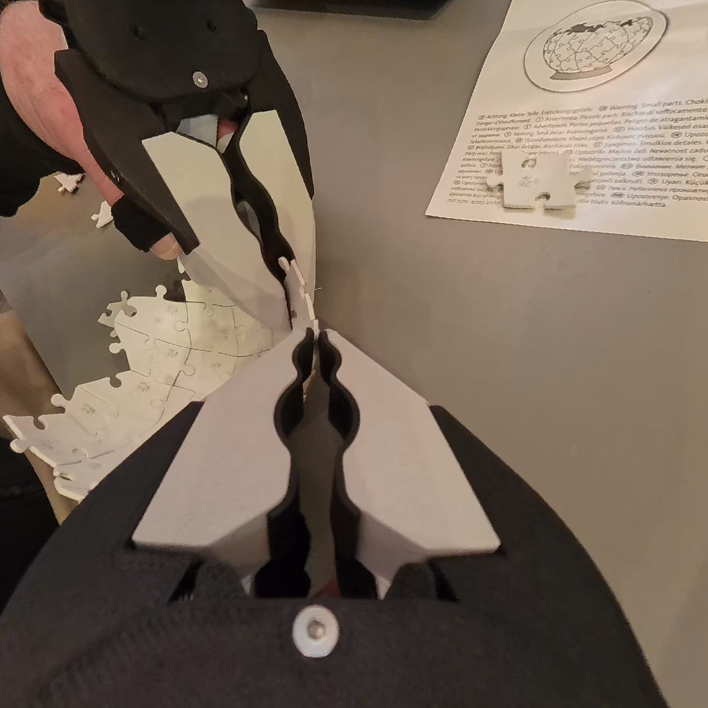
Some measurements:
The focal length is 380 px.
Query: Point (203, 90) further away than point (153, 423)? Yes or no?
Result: no
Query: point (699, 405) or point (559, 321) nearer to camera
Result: point (699, 405)
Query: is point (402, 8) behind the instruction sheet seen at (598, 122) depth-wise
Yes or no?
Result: yes
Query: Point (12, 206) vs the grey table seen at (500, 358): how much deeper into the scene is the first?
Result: 6 cm
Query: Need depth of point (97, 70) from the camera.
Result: 13 cm
